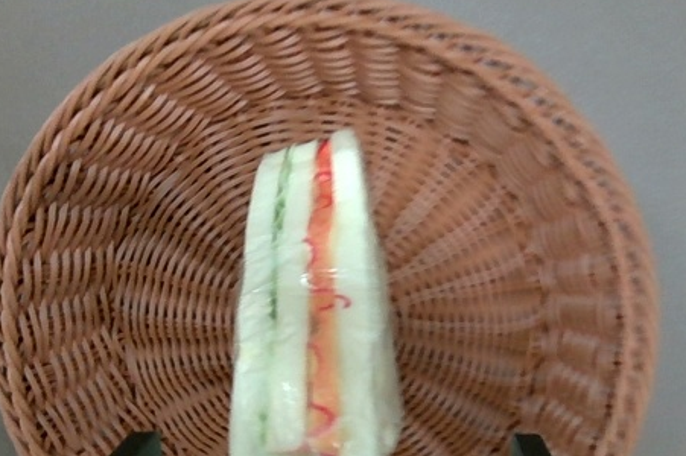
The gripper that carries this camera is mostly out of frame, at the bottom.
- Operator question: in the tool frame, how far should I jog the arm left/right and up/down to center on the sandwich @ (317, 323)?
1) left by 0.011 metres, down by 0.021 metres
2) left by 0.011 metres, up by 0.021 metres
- 2
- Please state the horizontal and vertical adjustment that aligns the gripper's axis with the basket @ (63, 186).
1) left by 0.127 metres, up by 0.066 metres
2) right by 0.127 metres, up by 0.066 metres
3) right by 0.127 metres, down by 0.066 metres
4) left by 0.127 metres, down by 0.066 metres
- 1
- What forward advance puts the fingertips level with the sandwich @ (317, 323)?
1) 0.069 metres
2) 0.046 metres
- 2
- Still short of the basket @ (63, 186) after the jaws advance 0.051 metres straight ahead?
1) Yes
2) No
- 1
